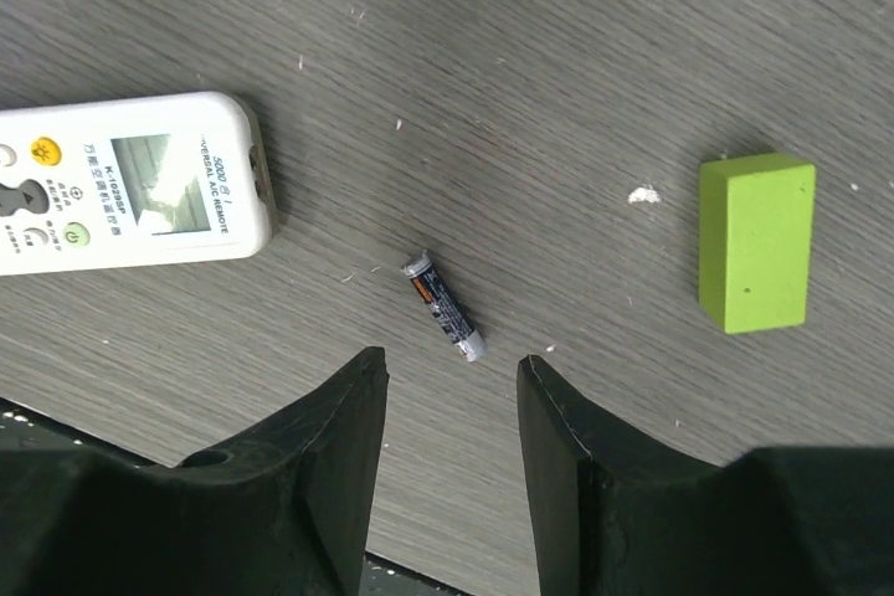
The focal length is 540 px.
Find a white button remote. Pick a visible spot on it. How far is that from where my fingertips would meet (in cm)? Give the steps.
Where the fingertips would meet: at (450, 360), depth ≈ 14.9 cm
White button remote: at (93, 186), depth ≈ 15.8 cm
Ahead = object depth - fingertip depth = 15.8 - 14.9 = 0.9 cm
Right of the fingertips ≈ -10.6 cm
Down from the fingertips ≈ -5.0 cm
Straight-line distance = √(ahead² + right² + down²) = √(0.9² + (-10.6)² + (-5.0)²) = 11.8 cm
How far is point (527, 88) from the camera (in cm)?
16.6
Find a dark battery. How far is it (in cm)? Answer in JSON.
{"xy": [443, 307], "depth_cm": 18.7}
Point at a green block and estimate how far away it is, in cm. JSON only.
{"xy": [756, 242], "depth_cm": 15.7}
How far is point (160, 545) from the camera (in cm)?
4.2
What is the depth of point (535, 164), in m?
0.174
